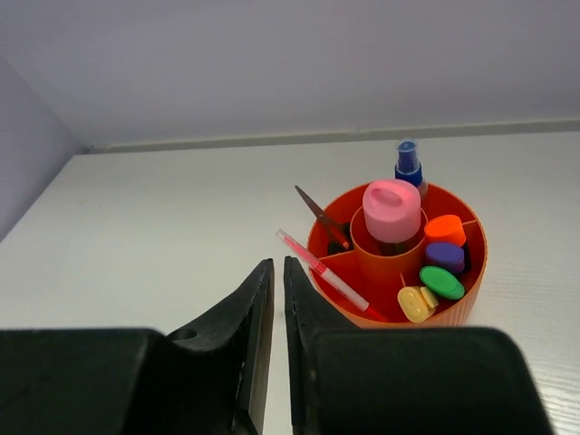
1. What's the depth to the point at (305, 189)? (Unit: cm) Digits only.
50.5
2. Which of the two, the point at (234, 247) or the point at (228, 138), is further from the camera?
point at (228, 138)
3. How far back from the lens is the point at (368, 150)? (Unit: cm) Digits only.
52.0
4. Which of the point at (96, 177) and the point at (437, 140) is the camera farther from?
point at (96, 177)
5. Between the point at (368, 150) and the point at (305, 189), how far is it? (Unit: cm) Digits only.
10.9
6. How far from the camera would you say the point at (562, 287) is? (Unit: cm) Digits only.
32.9
